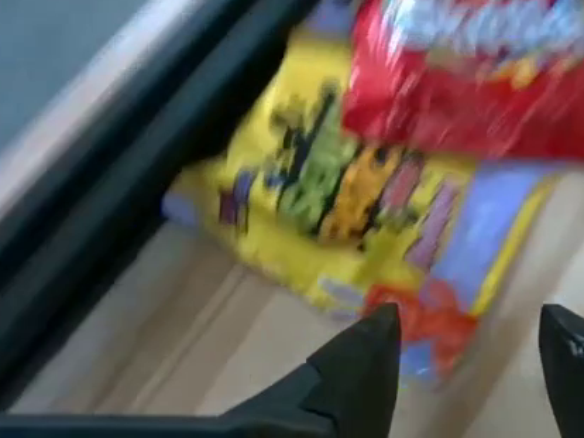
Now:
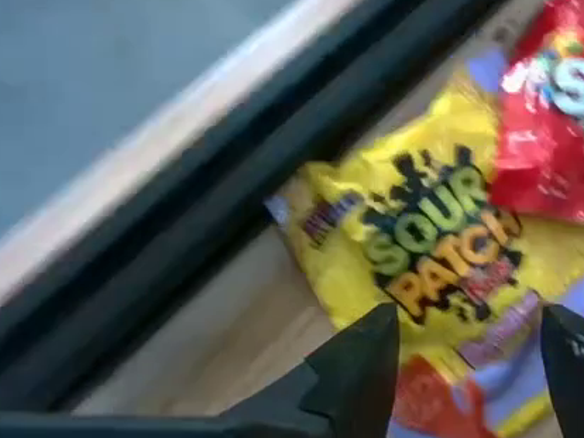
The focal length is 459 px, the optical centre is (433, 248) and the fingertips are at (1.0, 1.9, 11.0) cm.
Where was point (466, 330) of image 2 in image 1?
[403, 239]
